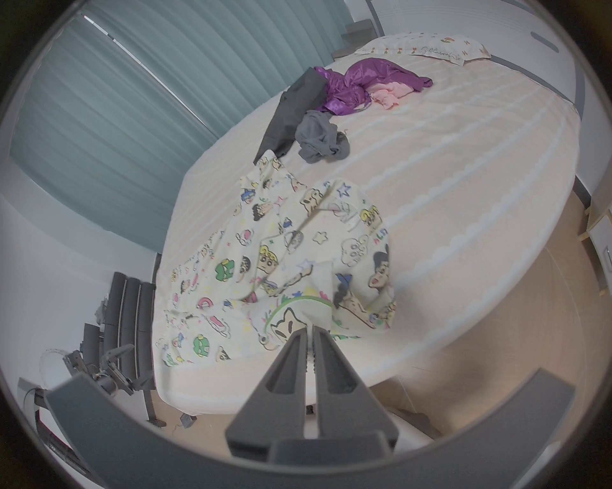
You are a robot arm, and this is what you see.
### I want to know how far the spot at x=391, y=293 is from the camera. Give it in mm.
172 millimetres

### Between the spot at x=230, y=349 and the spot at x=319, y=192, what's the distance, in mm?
293 millimetres

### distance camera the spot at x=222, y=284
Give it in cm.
31.3 centimetres

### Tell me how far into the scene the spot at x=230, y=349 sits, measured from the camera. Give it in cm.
22.8 centimetres

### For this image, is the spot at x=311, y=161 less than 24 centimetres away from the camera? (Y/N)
N

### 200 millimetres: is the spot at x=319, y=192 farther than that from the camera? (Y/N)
Y

